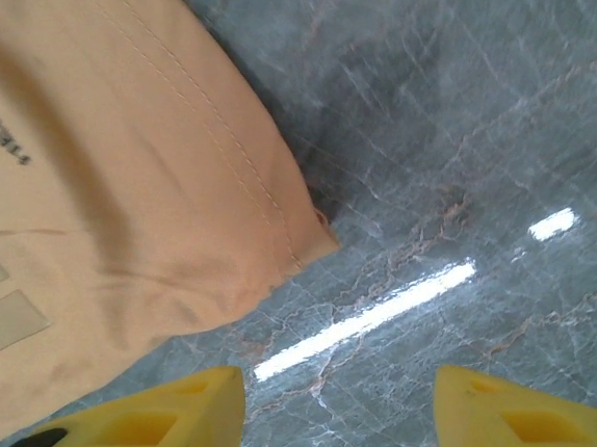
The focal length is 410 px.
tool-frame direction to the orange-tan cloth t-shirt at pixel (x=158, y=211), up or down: up
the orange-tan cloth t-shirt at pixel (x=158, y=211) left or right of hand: left
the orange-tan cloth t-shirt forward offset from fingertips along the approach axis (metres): 0.053
